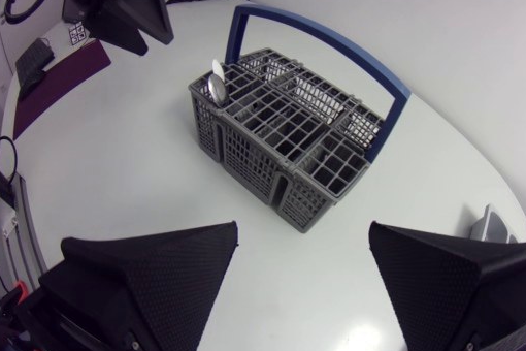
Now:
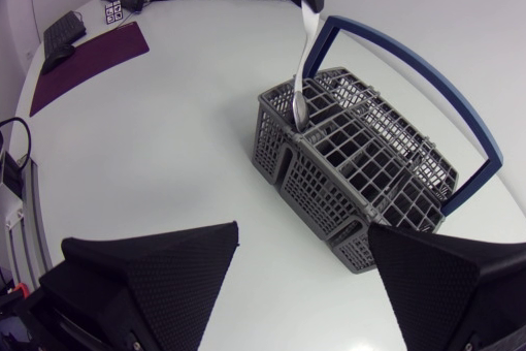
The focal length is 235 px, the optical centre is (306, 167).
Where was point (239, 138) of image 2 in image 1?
[188, 129]
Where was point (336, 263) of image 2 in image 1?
[284, 225]
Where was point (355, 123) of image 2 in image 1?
[273, 92]
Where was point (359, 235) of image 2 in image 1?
[289, 191]
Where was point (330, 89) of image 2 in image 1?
[253, 68]
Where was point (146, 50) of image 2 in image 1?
[109, 63]
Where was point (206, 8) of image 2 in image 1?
hidden
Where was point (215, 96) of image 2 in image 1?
[166, 95]
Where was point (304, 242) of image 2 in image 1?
[251, 209]
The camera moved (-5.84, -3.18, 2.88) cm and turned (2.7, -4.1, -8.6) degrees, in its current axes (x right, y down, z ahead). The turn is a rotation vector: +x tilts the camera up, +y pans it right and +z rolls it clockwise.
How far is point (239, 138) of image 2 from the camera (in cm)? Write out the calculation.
Match in image 1: (188, 129)
Lens distortion: too large to triangulate
Depth by eye: about 33.9 cm
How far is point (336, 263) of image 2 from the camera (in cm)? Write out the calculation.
Match in image 1: (284, 225)
Lens distortion: too large to triangulate
Depth by eye: about 27.7 cm
